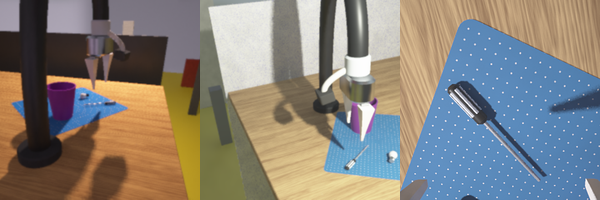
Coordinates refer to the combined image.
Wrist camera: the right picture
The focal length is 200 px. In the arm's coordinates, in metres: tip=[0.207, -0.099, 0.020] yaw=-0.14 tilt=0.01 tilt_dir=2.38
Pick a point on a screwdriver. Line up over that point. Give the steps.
Screwdriver: pixel (481, 118)
Spot straight below the gripper: (514, 127)
Gap right in the image ≈ -0.027 m
Gap up in the image ≈ 0.011 m
Image right, in the arm's axes = (cos(yaw), sin(yaw)) = (cos(-0.14), sin(-0.14)) = (0.990, -0.140)
Image up, in the arm's axes = (-sin(yaw), cos(yaw)) = (0.140, 0.990)
Move = gap right × image right + gap up × image up = -0.027 × (0.990, -0.140) + 0.011 × (0.140, 0.990) = (-0.025, 0.015) m
New position = tip + move = (0.207, -0.099) + (-0.025, 0.015) = (0.182, -0.084) m
Distance to move = √((-0.025)² + 0.015²) = 0.029 m
Lined up before moving (within 0.02 m)? 0.029 ≥ 0.02, so no
